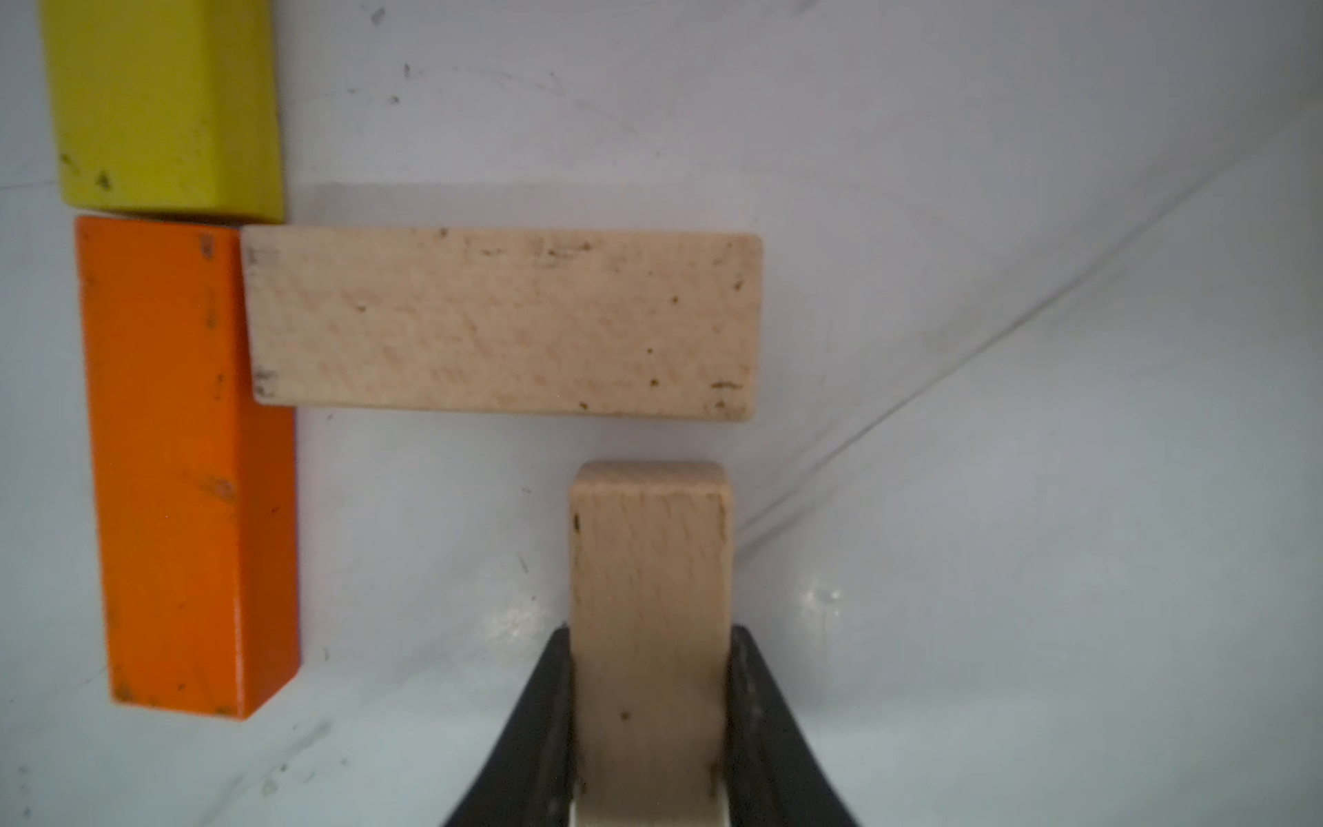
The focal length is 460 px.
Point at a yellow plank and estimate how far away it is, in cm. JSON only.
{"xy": [165, 107], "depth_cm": 7.6}
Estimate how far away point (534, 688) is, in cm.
7.9
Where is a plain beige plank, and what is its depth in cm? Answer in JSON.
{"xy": [648, 544], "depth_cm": 7.7}
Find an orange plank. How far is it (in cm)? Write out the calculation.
Pixel: (185, 465)
Opposite edges: (176, 222), (213, 715)
Size in pixels = sqrt((213 - 176)^2 + (715 - 222)^2) = 494 px
True size ≈ 8.7 cm
Depth = focal length * true size / size in pixels = 460 * 8.7 / 494 = 8.1 cm
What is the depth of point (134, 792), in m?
0.109
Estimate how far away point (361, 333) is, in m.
0.080
